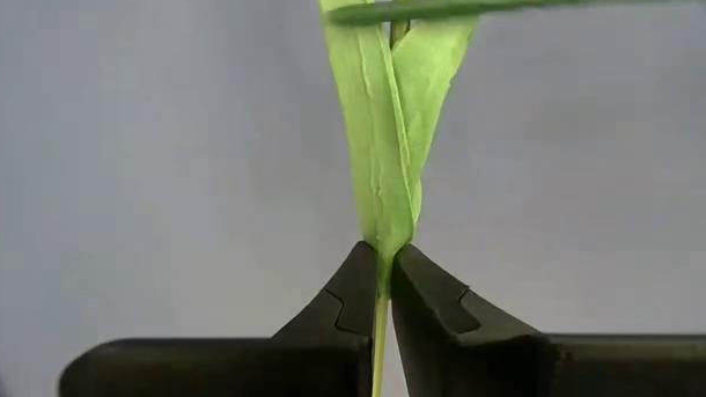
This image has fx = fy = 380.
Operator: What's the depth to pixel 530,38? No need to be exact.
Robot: Roughly 14 centimetres.
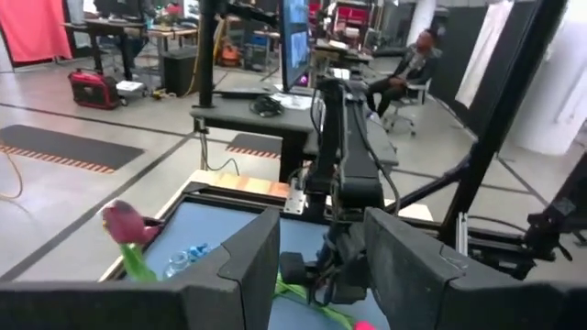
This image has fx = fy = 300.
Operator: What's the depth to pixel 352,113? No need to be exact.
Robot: Roughly 51 centimetres.
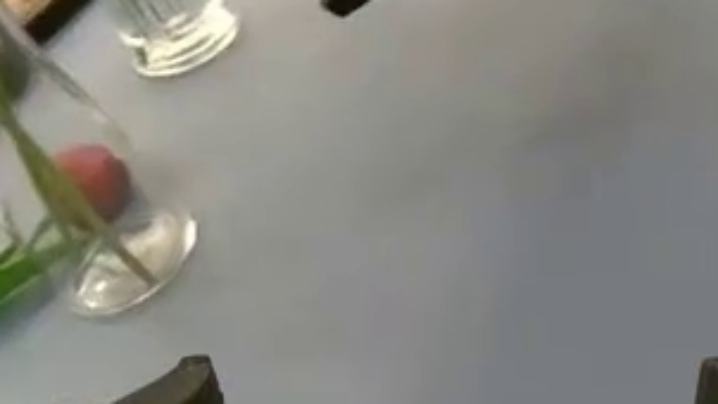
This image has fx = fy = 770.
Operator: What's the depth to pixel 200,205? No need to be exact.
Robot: Roughly 33 centimetres.
